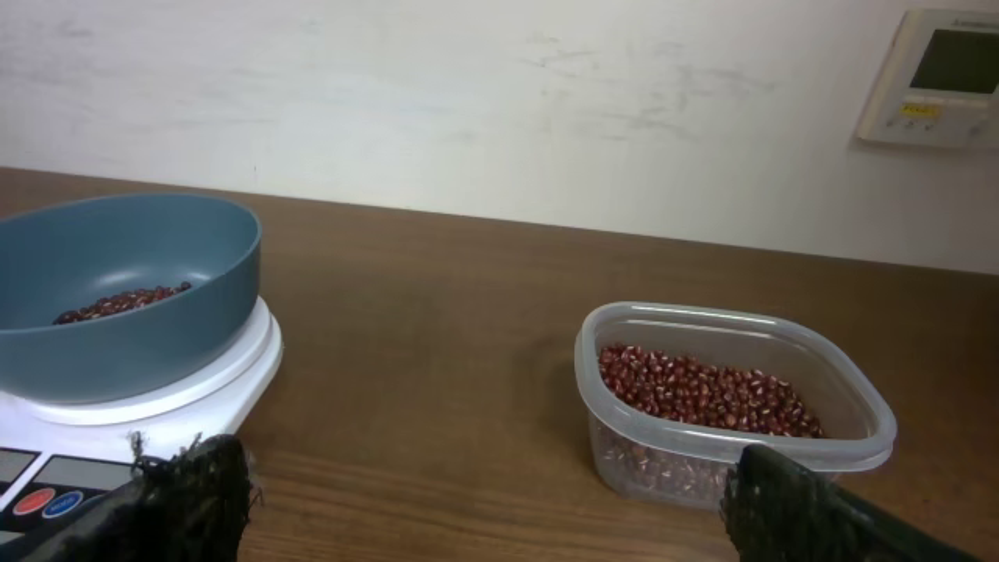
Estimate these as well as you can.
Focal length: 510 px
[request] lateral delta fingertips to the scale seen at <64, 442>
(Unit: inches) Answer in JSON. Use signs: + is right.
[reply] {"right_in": -9.0}
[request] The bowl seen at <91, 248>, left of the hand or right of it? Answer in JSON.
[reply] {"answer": "left"}
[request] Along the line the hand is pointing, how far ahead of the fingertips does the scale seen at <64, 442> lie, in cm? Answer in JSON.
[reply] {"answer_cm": 13.3}
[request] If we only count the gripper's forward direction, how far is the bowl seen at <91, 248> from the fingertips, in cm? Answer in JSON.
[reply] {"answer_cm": 24.8}
